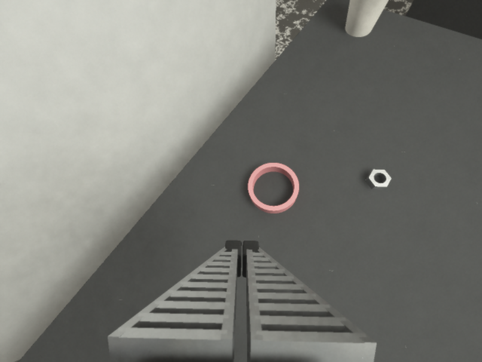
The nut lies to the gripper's right.
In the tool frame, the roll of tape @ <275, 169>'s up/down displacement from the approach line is 0.3 inches up.
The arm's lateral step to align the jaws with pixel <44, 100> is 12.9 inches left.
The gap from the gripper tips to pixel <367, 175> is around 14.6 inches.
